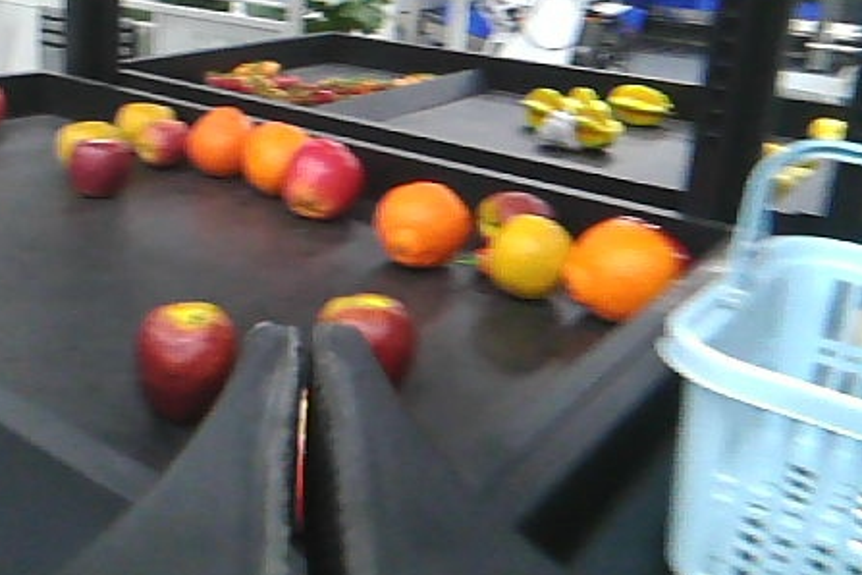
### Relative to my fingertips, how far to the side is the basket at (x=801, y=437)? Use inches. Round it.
Right by 10 inches.

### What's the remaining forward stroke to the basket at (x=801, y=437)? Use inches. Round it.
11 inches.

